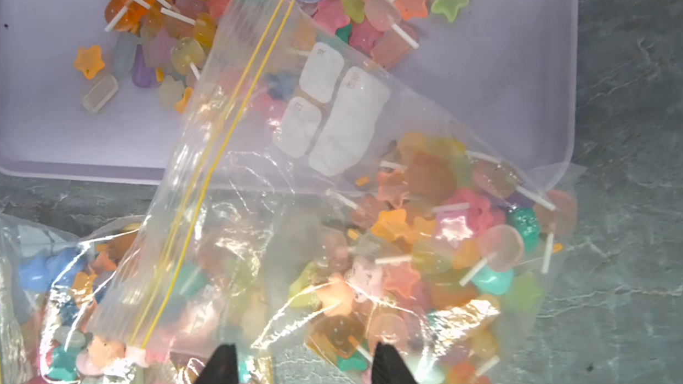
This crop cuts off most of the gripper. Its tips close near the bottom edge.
How far is the lilac tray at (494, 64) displaced sideways from the gripper fingers (m)? Answer in JSON. Positive means right.
Answer:
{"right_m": 0.116}
How far is it, along the gripper's heading, from the fingertips to the lilac tray (m)? Answer in JSON.
Answer:
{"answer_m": 0.163}
Homework: given the wrist camera view, must the robot's hand move up or down to point directly at the lilac tray? Answer in JSON.
Answer:
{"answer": "up"}
